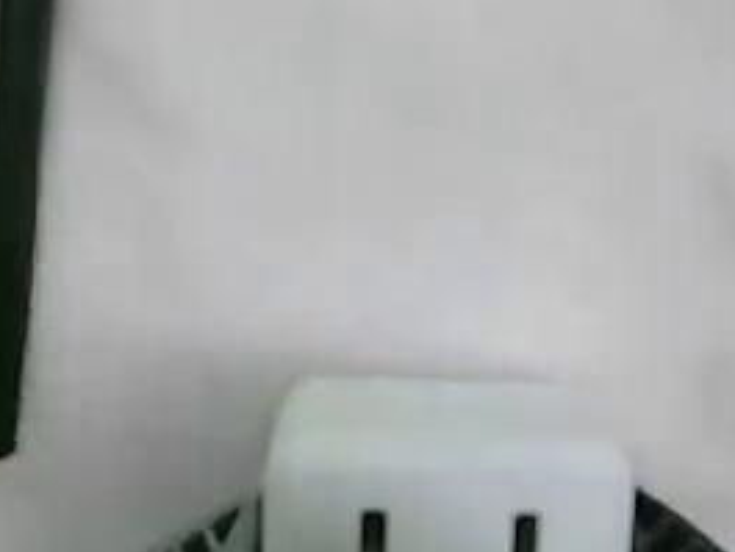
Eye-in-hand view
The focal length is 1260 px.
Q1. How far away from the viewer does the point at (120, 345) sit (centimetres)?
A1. 10.9

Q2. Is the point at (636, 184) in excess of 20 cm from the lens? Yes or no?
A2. no

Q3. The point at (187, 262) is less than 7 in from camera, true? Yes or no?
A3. yes

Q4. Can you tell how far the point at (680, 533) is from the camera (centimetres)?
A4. 11.7

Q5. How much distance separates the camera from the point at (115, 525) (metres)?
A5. 0.119

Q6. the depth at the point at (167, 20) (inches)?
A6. 3.8

